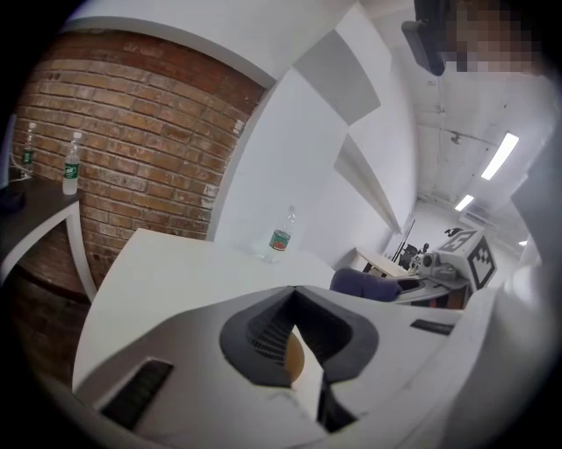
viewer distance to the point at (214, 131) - 0.433 m
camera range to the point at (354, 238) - 1.644 m
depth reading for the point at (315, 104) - 0.424 m
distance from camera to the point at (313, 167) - 0.552 m
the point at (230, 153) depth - 0.507 m
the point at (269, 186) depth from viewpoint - 0.473 m
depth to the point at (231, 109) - 0.425 m
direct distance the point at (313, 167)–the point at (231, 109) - 0.438 m
